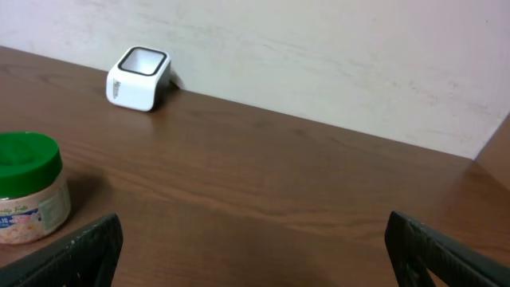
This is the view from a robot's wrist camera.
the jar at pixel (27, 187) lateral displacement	7.0 in left
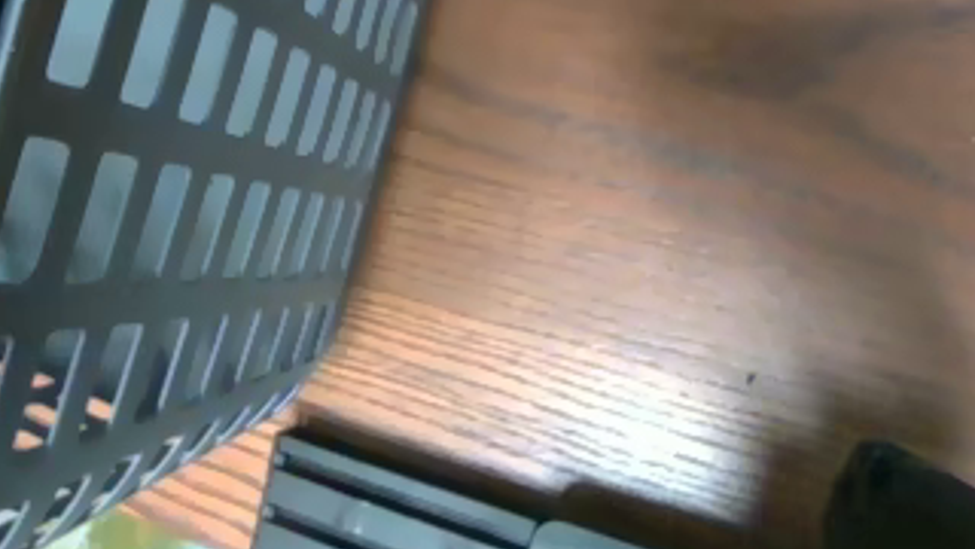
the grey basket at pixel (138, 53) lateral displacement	1.5 in left
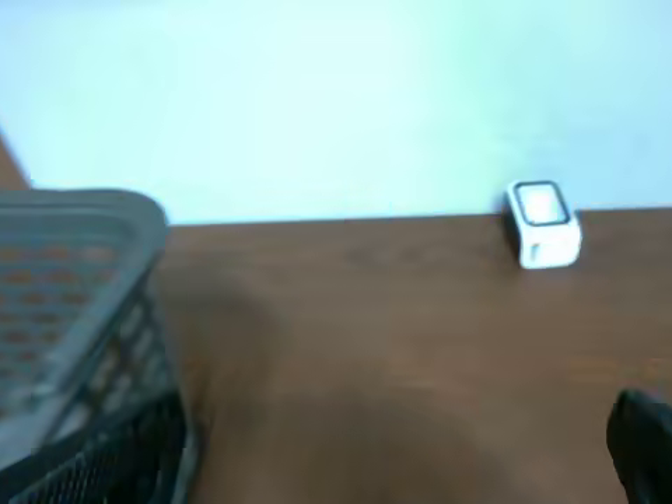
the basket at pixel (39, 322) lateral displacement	11.3 in left
